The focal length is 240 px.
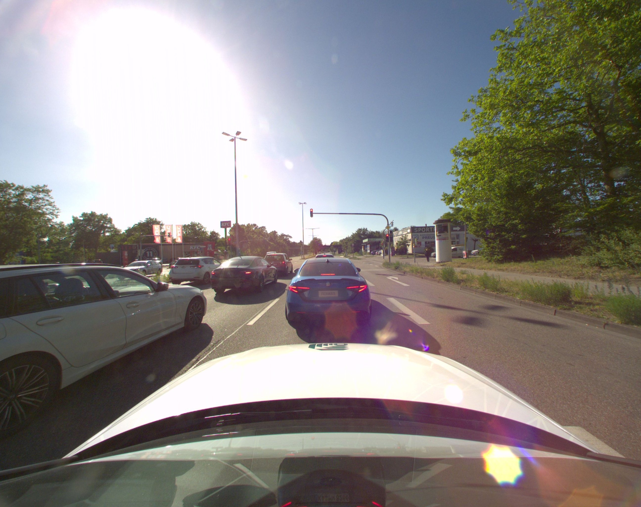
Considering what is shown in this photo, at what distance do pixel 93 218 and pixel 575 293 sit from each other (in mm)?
105742

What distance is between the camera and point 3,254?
1984 centimetres

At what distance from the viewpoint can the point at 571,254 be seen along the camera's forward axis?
11238mm

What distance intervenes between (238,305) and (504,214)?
14975mm

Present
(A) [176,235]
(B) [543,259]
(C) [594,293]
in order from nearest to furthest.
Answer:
(C) [594,293], (B) [543,259], (A) [176,235]

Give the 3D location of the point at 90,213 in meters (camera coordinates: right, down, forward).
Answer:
(-76.75, -12.49, 78.43)

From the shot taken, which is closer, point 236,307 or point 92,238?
point 236,307

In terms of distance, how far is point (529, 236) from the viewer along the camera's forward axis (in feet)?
44.1

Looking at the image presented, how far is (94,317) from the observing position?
9.21ft

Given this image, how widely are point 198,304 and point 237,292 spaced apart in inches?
148

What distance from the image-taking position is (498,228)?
573 inches

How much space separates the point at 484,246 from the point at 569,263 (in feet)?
17.4

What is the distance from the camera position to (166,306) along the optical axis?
4.04 m

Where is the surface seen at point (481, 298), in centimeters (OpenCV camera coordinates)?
(509, 149, 780)

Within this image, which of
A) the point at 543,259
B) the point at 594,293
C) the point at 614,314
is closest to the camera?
the point at 614,314

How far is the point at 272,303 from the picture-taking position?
24.0 ft

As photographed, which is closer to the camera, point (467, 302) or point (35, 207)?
point (467, 302)

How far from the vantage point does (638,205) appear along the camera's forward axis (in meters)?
8.71

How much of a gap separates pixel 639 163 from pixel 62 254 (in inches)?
4696

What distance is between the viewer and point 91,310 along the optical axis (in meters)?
2.83

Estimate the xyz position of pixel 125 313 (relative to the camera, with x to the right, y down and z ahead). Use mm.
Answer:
(-2679, 806, 3214)

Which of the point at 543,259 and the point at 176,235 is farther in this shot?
the point at 176,235

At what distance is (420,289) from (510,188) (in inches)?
369
